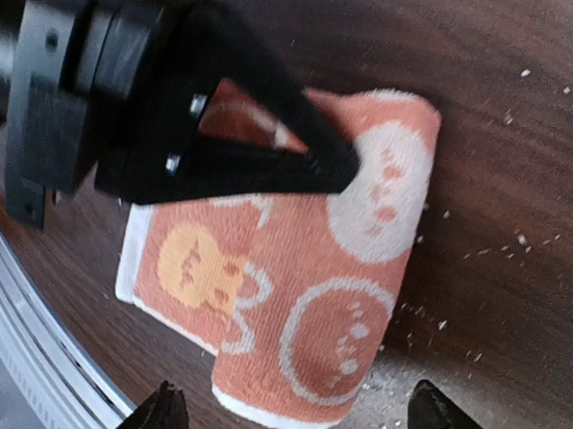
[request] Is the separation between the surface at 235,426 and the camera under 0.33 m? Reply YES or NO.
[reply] YES
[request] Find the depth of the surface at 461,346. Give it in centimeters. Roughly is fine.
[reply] About 13 cm from the camera.
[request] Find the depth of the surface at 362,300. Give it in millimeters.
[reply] Maybe 119 mm.
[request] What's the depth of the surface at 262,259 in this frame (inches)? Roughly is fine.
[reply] Roughly 5 in from the viewpoint.
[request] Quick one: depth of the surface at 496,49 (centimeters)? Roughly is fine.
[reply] Estimated at 13 cm.
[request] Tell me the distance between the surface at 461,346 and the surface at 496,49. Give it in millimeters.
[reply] I get 135 mm.
